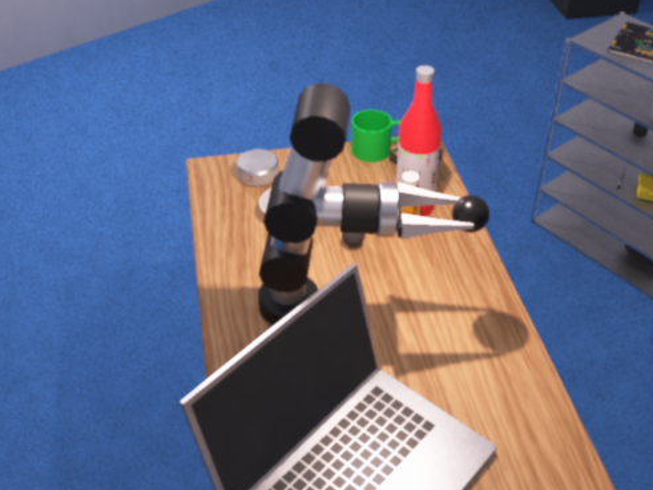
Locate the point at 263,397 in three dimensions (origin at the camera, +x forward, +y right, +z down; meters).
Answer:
(1.126, -0.082, 0.201)

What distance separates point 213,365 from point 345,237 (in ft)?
1.116

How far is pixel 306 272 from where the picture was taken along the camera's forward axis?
1.307 m

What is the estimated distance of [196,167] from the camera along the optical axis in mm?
1711

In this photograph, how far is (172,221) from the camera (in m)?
2.902

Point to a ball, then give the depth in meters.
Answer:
(471,212), 1.221 meters

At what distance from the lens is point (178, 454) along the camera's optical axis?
2.219 m

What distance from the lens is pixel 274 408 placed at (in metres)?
1.146

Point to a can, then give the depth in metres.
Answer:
[257, 167], 1.652 metres

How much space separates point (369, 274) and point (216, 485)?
50.3 centimetres

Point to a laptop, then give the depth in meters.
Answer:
(330,449), 1.199 meters

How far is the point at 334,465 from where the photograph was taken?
46.47 inches

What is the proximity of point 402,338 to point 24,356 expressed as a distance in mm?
1487

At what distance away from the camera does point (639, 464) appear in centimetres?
217.6

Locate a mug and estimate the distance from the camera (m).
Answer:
[371, 141], 1.686 m

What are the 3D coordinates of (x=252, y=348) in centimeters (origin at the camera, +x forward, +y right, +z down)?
(109.1, -9.5, 13.2)

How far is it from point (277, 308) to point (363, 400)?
8.52 inches

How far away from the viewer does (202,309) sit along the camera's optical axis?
1419 millimetres
